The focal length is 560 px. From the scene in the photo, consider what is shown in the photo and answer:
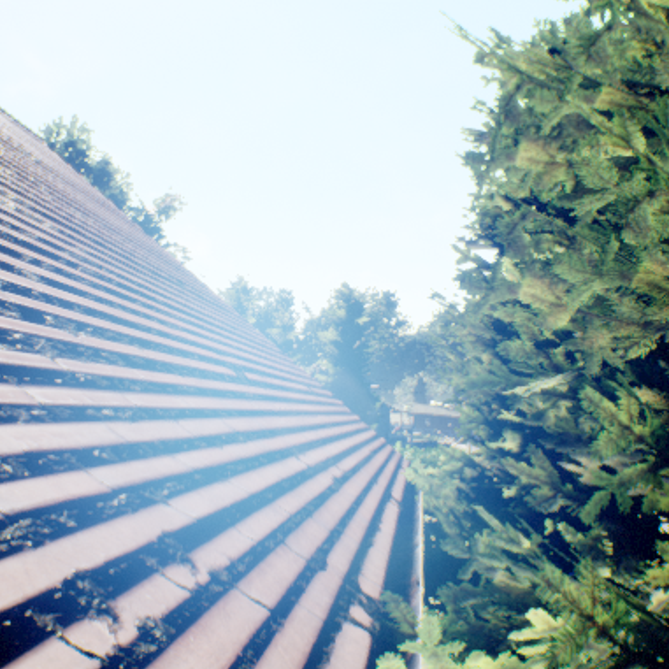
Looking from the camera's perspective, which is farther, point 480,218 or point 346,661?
point 480,218

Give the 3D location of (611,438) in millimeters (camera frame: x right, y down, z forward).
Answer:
(959, 353, 2190)

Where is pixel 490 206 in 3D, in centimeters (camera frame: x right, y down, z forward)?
(232, -199, 886)

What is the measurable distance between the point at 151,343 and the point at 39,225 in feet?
3.93

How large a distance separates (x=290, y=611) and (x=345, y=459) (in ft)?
12.0

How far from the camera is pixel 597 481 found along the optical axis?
2168 mm

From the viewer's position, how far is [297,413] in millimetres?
5748

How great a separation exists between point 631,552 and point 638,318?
1203 mm

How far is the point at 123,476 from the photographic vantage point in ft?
6.15

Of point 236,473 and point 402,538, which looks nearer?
point 236,473

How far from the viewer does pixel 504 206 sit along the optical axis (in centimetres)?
884

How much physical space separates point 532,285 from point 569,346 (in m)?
0.32

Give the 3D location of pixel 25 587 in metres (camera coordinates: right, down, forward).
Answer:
(-0.66, 0.54, 1.16)

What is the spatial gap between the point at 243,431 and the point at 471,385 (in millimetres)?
1440

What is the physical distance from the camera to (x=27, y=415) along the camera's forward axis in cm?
167

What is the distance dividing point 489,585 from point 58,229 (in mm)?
3644

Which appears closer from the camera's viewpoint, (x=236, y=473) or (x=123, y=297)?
(x=236, y=473)

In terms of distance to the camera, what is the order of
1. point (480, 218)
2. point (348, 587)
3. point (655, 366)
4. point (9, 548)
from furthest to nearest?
point (480, 218) → point (655, 366) → point (348, 587) → point (9, 548)

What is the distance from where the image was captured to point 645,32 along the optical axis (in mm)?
2161

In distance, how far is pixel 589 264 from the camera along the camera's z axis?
2597mm

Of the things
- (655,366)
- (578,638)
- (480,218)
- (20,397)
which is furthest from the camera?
(480,218)

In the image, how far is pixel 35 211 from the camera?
3863 mm

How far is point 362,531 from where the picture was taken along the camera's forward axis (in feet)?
12.9
